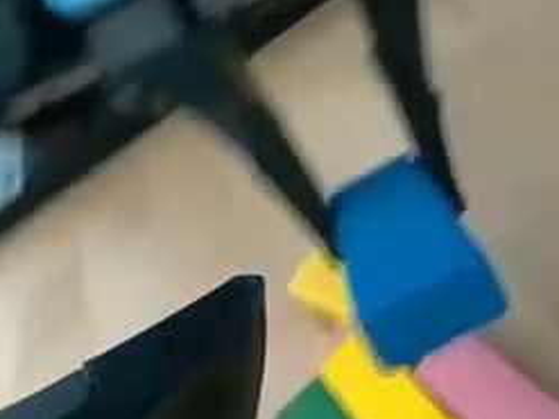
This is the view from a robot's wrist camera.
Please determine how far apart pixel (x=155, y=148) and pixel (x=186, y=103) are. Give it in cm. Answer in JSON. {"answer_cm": 27.5}
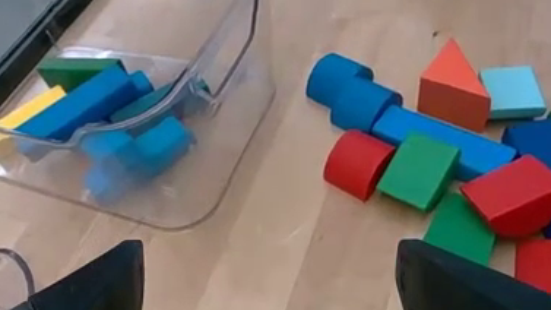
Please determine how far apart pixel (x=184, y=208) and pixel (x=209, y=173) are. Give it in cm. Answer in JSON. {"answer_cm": 2.9}
